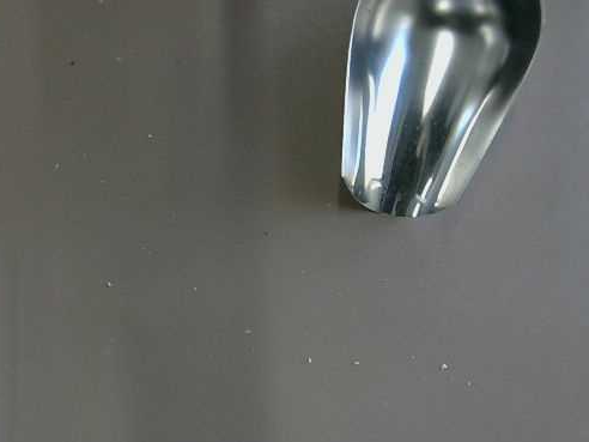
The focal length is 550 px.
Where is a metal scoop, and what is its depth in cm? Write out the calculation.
Location: (439, 96)
Opposite edges: (343, 97), (509, 111)
Size in pixels = √((509 − 343)² + (111 − 97)²) = 167 px
Actual size ≈ 8.9 cm
Depth = focal length × actual size / size in pixels = 550 × 8.9 / 167 = 29.3 cm
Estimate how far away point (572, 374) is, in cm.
32.8
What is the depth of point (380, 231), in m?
0.339
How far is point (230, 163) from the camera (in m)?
0.349
